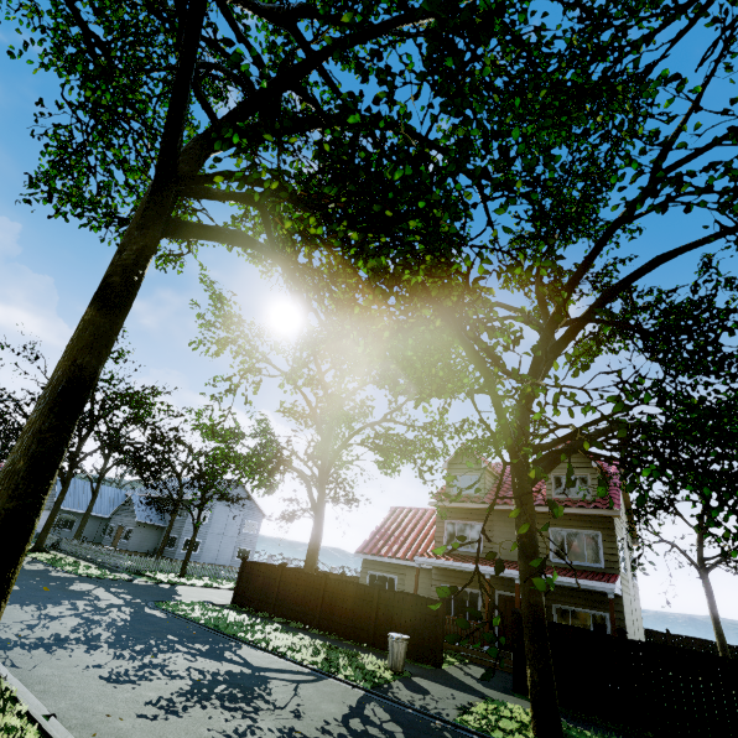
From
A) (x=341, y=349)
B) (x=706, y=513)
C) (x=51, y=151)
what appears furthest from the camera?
(x=706, y=513)

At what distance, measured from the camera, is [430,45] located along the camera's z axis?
470cm

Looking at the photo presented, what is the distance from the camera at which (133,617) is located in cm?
1328

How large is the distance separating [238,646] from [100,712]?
21.4ft

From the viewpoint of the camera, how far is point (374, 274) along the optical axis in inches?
311

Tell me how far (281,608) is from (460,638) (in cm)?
1696

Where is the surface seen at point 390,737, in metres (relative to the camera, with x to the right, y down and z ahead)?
(0.40, 6.95, 7.31)

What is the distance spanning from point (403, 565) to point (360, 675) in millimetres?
11440

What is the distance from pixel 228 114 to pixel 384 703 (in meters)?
14.1

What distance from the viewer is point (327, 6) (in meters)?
5.24

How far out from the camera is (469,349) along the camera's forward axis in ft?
26.1

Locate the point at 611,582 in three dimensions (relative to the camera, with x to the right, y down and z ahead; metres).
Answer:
(8.57, 7.60, 14.13)

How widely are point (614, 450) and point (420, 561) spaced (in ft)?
35.9

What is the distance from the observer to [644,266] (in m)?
11.9

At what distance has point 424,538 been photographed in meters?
22.5

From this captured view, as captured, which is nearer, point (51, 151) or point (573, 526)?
point (51, 151)

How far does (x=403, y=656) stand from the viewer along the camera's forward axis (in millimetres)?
11895

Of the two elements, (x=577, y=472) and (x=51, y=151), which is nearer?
(x=51, y=151)

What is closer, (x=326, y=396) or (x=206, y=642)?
(x=206, y=642)

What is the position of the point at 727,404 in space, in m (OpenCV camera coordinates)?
(7.24, 0.73, 8.22)

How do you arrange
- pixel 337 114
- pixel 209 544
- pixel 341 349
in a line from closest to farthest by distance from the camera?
pixel 337 114 < pixel 341 349 < pixel 209 544

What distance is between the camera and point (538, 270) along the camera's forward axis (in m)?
14.1

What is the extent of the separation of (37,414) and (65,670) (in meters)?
5.78
